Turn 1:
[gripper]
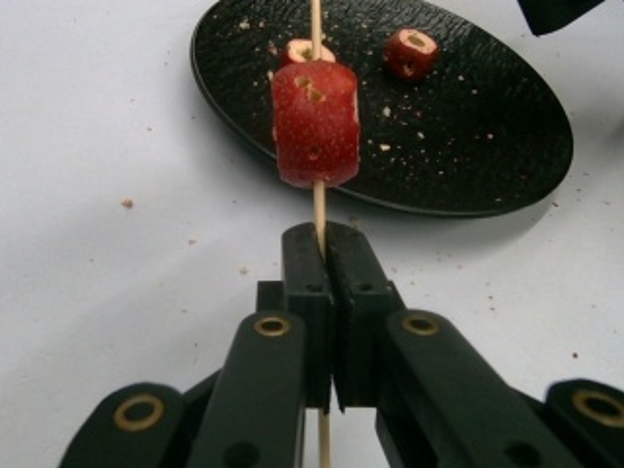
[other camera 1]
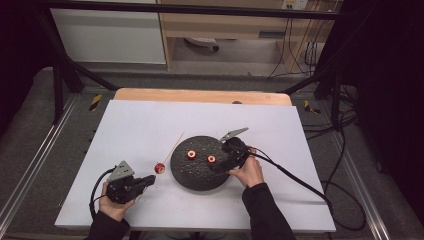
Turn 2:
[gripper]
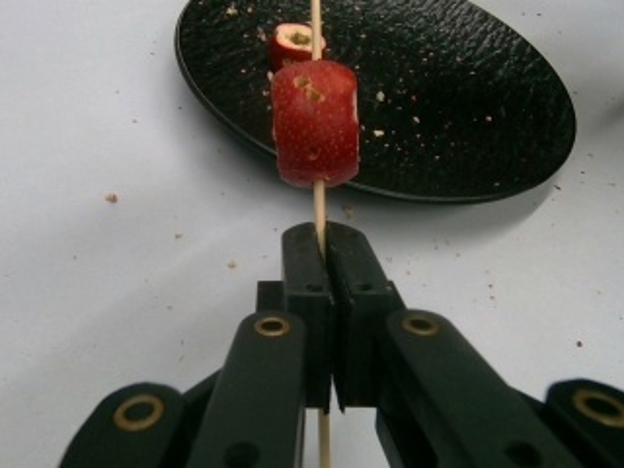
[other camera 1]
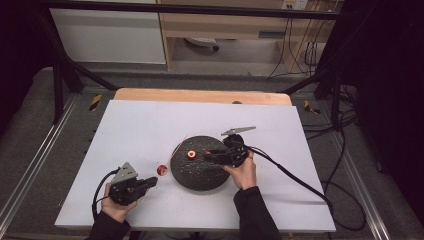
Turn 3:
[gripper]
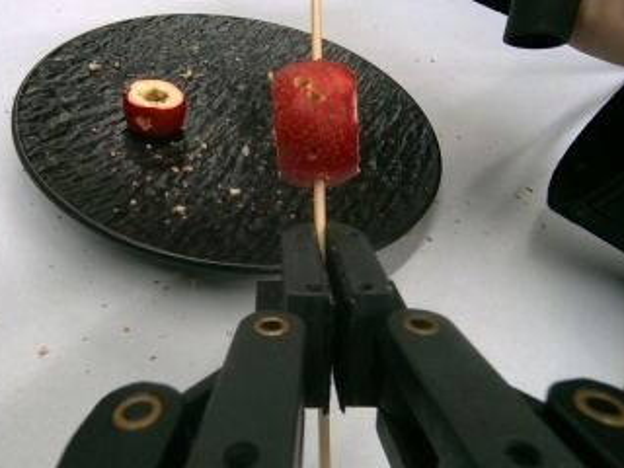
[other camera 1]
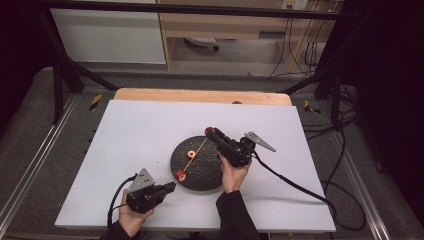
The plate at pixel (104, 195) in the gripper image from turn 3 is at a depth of 16 centimetres.
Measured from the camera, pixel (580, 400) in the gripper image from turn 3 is 6 centimetres away.
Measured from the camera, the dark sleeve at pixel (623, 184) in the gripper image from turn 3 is 18 centimetres away.
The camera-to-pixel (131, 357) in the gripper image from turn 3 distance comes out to 14 centimetres.
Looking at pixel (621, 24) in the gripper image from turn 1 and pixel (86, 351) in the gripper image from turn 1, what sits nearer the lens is pixel (86, 351) in the gripper image from turn 1.
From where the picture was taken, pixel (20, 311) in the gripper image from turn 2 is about 13 centimetres away.
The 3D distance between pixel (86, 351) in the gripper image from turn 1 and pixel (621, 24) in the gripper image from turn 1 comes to 53 centimetres.
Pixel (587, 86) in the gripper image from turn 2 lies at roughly 30 centimetres from the camera.
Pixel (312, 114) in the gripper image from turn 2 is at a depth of 9 centimetres.
